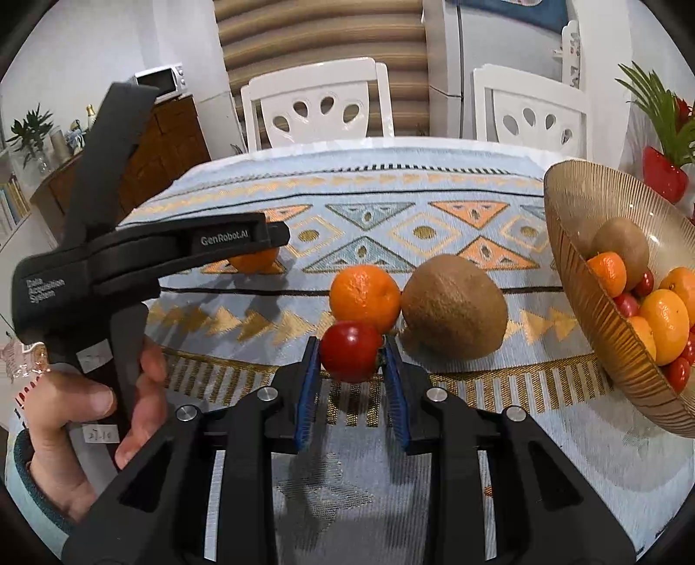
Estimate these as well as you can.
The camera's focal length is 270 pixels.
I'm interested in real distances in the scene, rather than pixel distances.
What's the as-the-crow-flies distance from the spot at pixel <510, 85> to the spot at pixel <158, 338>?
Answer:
Approx. 74.6 centimeters
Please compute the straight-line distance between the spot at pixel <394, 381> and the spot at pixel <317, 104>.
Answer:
Approx. 65.2 centimeters
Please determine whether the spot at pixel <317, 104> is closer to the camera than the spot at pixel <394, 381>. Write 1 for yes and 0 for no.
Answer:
0
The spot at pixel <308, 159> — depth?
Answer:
Approx. 38.7 centimeters
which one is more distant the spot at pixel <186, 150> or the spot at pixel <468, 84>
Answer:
The spot at pixel <186, 150>
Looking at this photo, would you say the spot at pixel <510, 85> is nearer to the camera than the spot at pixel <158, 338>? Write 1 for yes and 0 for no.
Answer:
0
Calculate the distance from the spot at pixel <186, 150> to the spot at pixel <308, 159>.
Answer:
Approx. 144.5 centimeters
